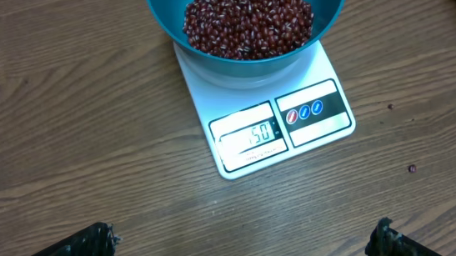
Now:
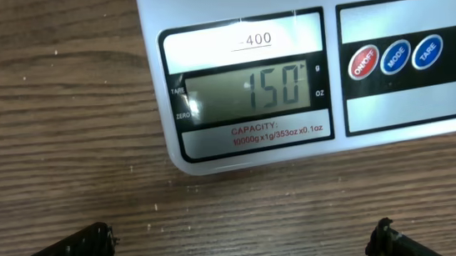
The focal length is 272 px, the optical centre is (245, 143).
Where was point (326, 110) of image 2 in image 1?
[281, 138]
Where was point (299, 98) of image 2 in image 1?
[269, 136]
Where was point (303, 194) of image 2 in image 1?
[284, 182]
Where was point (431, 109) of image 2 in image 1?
[327, 129]
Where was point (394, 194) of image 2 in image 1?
[329, 173]
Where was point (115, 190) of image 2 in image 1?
[194, 197]
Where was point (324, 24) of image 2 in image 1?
[271, 106]
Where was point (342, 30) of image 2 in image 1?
[279, 106]
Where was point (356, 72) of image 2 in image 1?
[290, 121]
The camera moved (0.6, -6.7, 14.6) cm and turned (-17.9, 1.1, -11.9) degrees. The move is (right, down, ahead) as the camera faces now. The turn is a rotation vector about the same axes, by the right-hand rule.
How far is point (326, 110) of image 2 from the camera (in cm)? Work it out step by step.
Match in image 1: (281, 138)
Lens distortion: small
Without the rotation = (281, 138) rotated by (17.9, -1.1, 11.9) degrees = (287, 58)
Shift in y = 58 - 110 = -52 px
Pixels from centre = 58 - 143 = -85 px
Depth = (focal length * move down - pixels from centre * move ahead) / shift = (272 * (-6.7) - (-85) * 14.6) / (-52) = (-1822.4 - (-1241)) / (-52) = -581.4 / (-52) = 11.2 cm
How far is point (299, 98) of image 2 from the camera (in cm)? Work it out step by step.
Match in image 1: (269, 136)
Lens distortion: small
Without the rotation = (269, 136) rotated by (17.9, -1.1, 11.9) degrees = (275, 53)
Shift in y = 53 - 98 = -45 px
Pixels from centre = 53 - 143 = -90 px
Depth = (focal length * move down - pixels from centre * move ahead) / shift = (272 * (-6.7) - (-90) * 14.6) / (-45) = (-1822.4 - (-1314)) / (-45) = -508.4 / (-45) = 11.3 cm
